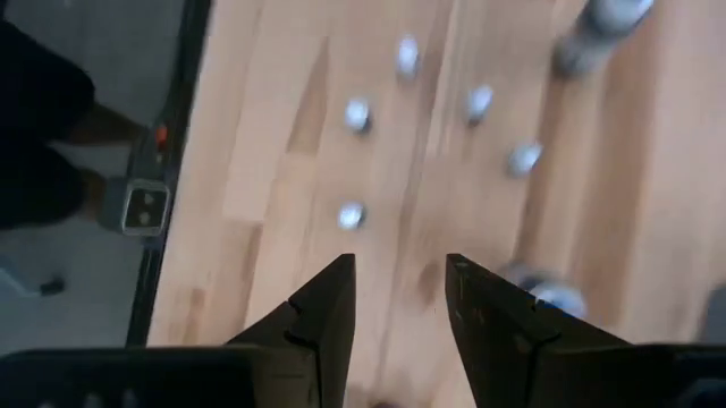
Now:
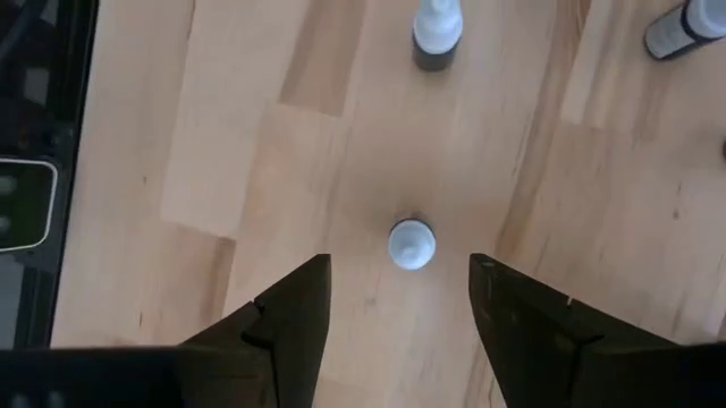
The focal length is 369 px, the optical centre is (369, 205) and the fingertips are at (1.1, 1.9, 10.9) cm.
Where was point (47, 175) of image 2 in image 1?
[165, 195]
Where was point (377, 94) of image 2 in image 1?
[335, 146]
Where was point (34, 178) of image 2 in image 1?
[160, 196]
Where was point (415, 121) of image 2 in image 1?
[354, 159]
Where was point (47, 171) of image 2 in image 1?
[165, 193]
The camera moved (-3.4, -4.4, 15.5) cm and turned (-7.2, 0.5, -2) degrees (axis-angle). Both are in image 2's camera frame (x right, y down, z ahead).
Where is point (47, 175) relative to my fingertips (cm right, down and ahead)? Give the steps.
Match in image 1: (165, 195)
Lens distortion: small
Without the rotation = (165, 195) rotated by (7.2, -0.5, 2) degrees = (159, 141)
Disparity in x = 159 - 47 = 112 px
Pixels from centre = 159 - 369 = -210 px
Depth = (focal length × move right - pixels from centre × move ahead) / disparity = (369 × (-3.4) - (-210) × 15.5) / 112 = (-1254.6 - (-3255)) / 112 = 2000.4 / 112 = 17.9 cm
Right of the camera ≈ -15.9 cm
Down from the camera ≈ -1.5 cm
Offset = (right, down, depth) - fingertips = (-15.9, -1.5, 17.9) - (1.1, 1.9, 10.9) = (-17.0, -3.4, 7.0) cm
Between the fingers? no
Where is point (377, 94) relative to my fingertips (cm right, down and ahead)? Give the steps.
Match in image 1: (335, 146)
Lens distortion: small
Without the rotation = (335, 146) rotated by (7.2, -0.5, 2) degrees = (334, 96)
Disparity in x = 334 - 377 = -43 px
Pixels from centre = 334 - 369 = -35 px
Depth = (focal length × move right - pixels from centre × move ahead) / disparity = (369 × (-3.4) - (-35) × 15.5) / (-43) = (-1254.6 - (-542.5)) / (-43) = -712.1 / (-43) = 16.6 cm
Right of the camera = (x - centre x) × depth / focal length = (377 - 369) × 16.6 / 369 = 0.4 cm
Down from the camera = (y - centre y) × depth / focal length = (94 - 205) × 16.6 / 369 = -5.0 cm
Offset = (right, down, depth) - fingertips = (0.4, -5.0, 16.6) - (1.1, 1.9, 10.9) = (-0.7, -6.9, 5.7) cm
Between the fingers? no
